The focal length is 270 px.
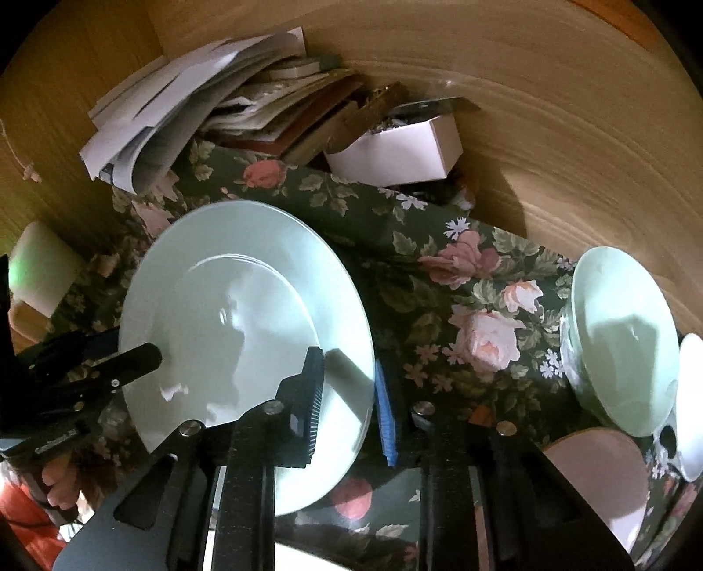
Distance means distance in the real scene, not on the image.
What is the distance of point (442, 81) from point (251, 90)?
123mm

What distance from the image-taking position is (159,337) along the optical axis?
6.01 inches

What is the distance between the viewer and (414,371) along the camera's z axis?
157mm

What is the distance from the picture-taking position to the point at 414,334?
16.7 cm

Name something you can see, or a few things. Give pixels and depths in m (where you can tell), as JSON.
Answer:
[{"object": "green bowl", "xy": [623, 338]}, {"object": "dark floral tablecloth", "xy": [439, 281], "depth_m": 0.184}, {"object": "white box", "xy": [395, 153], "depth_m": 0.128}, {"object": "pale green plate", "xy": [246, 333], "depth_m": 0.146}]

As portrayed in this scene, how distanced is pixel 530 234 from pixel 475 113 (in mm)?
113

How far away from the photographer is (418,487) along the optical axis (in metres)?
0.123

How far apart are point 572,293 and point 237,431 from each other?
0.609 ft

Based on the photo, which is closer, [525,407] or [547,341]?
[525,407]

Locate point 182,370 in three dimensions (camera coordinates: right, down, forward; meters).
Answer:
(-0.101, 0.049, 0.145)

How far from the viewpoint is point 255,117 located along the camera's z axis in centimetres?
11.3

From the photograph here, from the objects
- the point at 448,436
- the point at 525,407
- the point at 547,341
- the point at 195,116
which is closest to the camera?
the point at 448,436

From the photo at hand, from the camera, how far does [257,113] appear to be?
0.368ft

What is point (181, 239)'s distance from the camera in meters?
0.147

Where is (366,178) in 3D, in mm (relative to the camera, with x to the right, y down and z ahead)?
(13, -64, 145)

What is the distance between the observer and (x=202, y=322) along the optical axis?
0.153 meters

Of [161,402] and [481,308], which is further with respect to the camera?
[481,308]

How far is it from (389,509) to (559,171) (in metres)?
0.245
